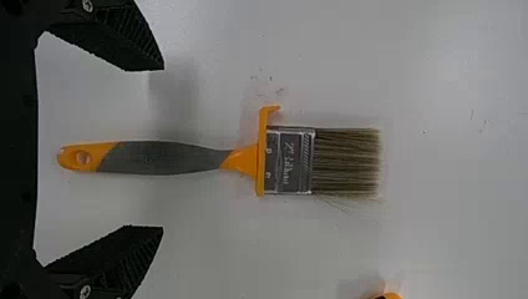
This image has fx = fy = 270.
[request] How wide should I open the fingers to get around the brush handle at <155, 158> in metres?
[reply] 0.023
[request] Need the brush handle at <155, 158>'s length. Measure in metres.
[reply] 0.113
[request] How far from the camera would you say the brush handle at <155, 158> is in metres?
[reply] 0.187
